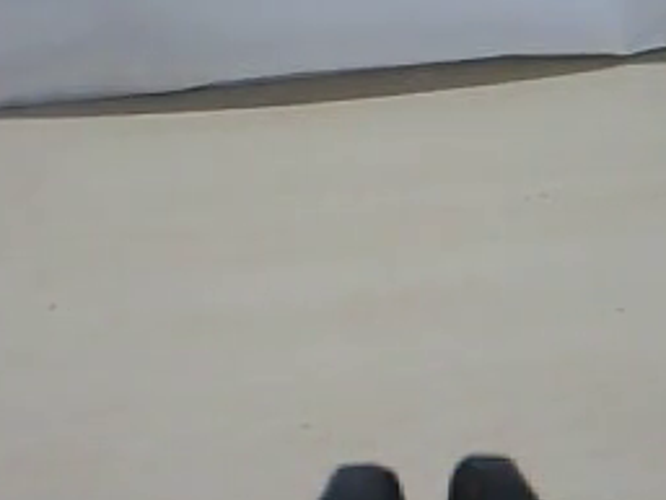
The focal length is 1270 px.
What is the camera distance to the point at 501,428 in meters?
0.43

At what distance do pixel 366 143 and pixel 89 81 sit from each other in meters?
0.17

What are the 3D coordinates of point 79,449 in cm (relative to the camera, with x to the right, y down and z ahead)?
(-9.0, 7.1, 45.8)

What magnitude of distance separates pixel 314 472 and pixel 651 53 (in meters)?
0.36

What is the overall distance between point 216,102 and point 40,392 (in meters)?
0.26

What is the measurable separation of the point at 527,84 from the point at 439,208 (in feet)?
0.45

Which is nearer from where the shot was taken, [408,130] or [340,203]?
[340,203]

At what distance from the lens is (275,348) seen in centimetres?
49.5

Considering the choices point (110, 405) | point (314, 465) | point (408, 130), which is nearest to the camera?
point (314, 465)

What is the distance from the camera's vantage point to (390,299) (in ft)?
1.69

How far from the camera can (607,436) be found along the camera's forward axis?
1.391ft

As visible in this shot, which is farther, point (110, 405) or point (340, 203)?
point (340, 203)

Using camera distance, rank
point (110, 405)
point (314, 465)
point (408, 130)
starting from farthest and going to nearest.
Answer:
point (408, 130) → point (110, 405) → point (314, 465)

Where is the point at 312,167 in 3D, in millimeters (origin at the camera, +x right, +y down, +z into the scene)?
(-10, -41, 627)

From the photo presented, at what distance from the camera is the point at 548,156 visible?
1.986 feet

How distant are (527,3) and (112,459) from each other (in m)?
0.34

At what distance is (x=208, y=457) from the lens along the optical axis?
44.4 centimetres

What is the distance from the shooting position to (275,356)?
492mm

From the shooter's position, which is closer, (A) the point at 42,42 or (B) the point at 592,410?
(B) the point at 592,410

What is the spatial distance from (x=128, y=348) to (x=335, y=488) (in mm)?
405

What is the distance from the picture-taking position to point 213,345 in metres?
0.50

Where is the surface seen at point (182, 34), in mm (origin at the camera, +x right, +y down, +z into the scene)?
(-80, -115, 685)

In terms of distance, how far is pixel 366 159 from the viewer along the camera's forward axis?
2.059 feet
